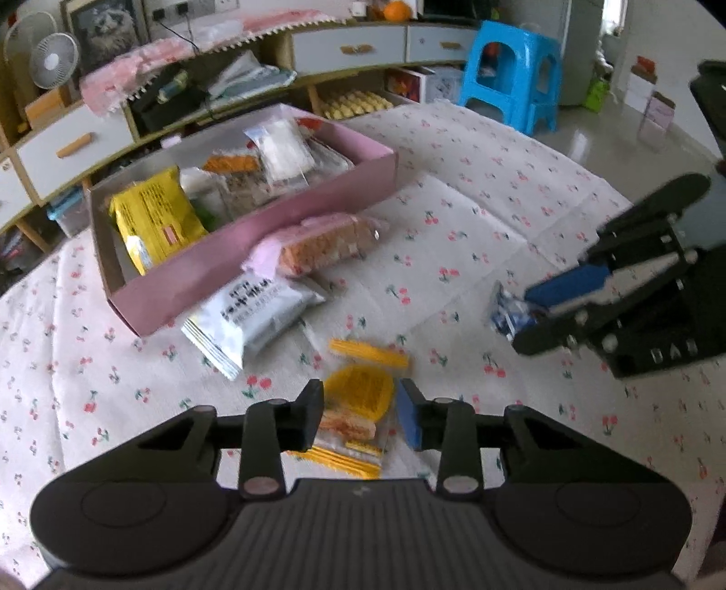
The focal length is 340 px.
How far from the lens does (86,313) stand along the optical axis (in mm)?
213

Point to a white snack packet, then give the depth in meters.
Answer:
[254,318], 0.191 meters

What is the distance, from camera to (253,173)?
0.261 meters

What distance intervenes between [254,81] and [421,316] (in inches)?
39.29

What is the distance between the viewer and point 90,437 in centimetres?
15.4

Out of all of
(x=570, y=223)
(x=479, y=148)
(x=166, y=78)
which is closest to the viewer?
(x=570, y=223)

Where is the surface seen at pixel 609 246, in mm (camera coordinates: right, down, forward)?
(135, -34, 145)

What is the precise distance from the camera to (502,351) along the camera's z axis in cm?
19.6

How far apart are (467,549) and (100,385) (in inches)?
9.30

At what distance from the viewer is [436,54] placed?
1082mm

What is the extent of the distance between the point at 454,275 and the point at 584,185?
0.786ft

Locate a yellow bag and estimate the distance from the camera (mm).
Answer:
[152,225], 185 mm

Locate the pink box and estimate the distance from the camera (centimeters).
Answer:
(219, 263), 21.1 centimeters

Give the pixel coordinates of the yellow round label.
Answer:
[359,409]

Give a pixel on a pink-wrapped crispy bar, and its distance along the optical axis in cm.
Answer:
(318,248), 21.0 cm

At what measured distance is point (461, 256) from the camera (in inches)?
9.72

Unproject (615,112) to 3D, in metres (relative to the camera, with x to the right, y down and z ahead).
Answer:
(2.016, -1.549, 1.734)

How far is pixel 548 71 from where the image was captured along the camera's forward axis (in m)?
1.006

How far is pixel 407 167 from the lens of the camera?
32.5cm

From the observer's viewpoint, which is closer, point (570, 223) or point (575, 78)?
point (570, 223)

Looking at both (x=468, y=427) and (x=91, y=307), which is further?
(x=91, y=307)

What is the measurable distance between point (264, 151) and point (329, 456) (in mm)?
236

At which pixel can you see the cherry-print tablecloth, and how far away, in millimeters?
(477,227), 270 millimeters
